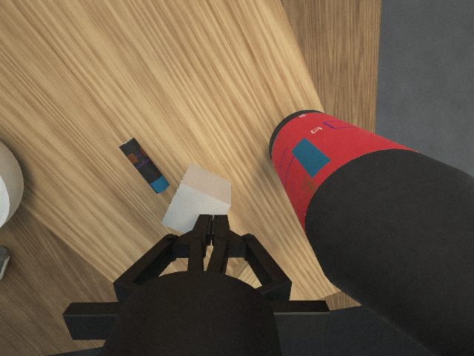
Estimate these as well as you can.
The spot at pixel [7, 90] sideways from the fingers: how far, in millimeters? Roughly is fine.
Left by 159 millimeters
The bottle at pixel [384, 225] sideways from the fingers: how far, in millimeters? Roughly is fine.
Right by 58 millimeters
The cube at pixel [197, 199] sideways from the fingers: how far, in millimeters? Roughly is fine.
Left by 13 millimeters
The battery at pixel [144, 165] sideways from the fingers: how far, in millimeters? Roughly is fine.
Left by 60 millimeters
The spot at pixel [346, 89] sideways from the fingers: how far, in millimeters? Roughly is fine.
Right by 105 millimeters
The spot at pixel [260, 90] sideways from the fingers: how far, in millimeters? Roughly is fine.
Right by 36 millimeters
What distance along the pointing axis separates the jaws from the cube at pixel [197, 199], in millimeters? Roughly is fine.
Around 17 millimeters
